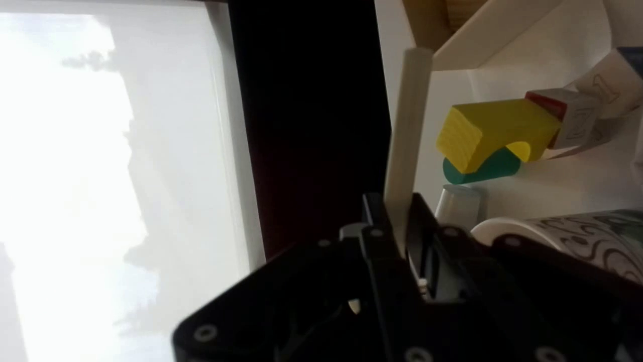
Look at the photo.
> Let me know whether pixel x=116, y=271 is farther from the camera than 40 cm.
yep
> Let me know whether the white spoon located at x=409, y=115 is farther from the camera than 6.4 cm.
yep
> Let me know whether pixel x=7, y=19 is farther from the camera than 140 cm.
nope
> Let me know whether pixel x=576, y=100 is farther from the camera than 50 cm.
nope
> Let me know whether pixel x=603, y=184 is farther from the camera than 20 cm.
yep
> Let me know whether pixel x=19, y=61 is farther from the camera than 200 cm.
nope
